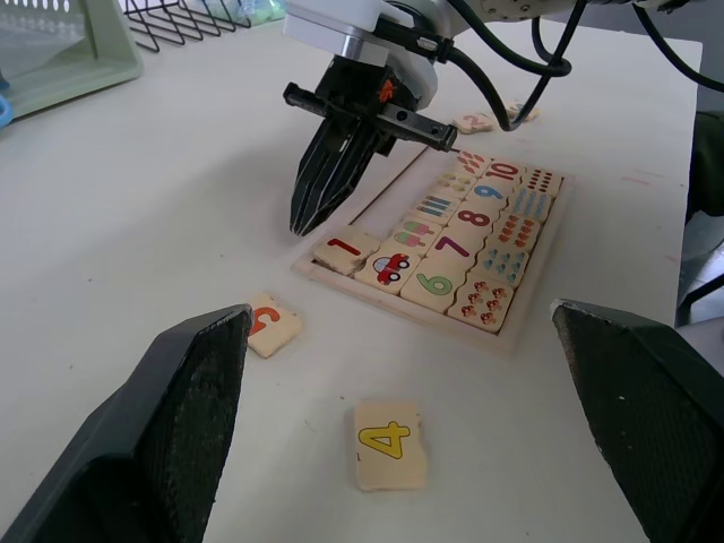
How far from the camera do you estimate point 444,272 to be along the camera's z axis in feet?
0.851

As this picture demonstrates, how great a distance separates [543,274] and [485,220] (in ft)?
0.179

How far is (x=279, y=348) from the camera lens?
220 millimetres

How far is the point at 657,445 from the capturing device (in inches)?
2.66

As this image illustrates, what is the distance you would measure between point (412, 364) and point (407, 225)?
0.353ft

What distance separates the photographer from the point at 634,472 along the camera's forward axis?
7.3 cm

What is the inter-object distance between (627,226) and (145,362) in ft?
1.064

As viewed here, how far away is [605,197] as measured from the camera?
0.333 metres

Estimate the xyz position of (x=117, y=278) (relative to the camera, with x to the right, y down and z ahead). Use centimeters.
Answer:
(-14.0, 0.5, 25.3)

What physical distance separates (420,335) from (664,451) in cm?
16.4

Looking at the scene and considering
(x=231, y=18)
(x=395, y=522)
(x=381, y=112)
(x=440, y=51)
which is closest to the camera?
(x=395, y=522)

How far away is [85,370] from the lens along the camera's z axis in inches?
8.15

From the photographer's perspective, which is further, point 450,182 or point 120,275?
point 450,182

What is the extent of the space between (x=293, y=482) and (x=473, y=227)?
0.625ft

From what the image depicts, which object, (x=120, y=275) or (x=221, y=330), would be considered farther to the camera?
(x=120, y=275)

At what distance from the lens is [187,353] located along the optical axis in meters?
0.069

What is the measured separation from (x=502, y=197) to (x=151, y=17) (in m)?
0.682

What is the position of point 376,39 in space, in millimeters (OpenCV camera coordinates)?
(6, -105, 201)

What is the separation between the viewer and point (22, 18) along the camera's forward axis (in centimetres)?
48.0

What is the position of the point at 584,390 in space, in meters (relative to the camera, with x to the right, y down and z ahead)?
(0.044, 0.024, 0.087)

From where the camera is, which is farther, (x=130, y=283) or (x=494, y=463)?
(x=130, y=283)

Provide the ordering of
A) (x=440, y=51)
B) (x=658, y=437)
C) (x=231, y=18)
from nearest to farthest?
(x=658, y=437)
(x=440, y=51)
(x=231, y=18)

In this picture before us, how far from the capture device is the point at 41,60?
0.480 m
